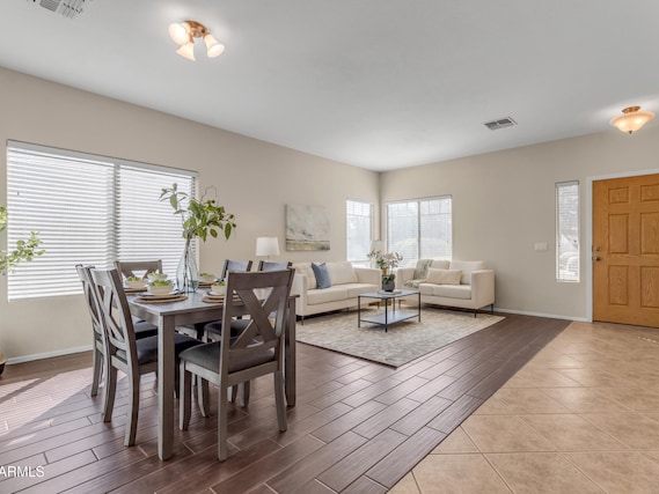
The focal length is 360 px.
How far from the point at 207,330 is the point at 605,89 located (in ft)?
14.7

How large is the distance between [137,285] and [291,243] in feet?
10.9

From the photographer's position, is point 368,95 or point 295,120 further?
point 295,120

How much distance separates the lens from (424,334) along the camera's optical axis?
4338mm

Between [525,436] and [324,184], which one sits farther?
[324,184]

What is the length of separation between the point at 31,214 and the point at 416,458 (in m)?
3.98

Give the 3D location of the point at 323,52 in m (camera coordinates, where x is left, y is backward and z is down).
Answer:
(0.05, -2.97, -1.62)

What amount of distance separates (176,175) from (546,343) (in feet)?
15.9

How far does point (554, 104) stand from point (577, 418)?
3383 mm

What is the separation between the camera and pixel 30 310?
345 cm

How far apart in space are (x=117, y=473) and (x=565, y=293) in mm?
5816

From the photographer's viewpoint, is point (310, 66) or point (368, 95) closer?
point (310, 66)

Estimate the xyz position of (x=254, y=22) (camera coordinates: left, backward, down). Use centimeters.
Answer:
(54, -257, -162)

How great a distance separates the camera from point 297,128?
16.0 ft

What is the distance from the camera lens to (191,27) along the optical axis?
2606 millimetres

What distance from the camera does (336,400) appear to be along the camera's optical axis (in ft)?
8.37

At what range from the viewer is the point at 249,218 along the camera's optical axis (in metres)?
5.23

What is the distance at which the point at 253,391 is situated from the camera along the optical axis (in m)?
2.75

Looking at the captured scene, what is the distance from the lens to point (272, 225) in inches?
219

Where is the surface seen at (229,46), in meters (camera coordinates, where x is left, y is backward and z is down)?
(0.81, -2.89, -1.62)

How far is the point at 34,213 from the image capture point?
3.49 m

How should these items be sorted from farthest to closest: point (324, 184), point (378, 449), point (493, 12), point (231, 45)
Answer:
point (324, 184), point (231, 45), point (493, 12), point (378, 449)

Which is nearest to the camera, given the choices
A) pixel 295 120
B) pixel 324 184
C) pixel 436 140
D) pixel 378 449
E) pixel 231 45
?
pixel 378 449
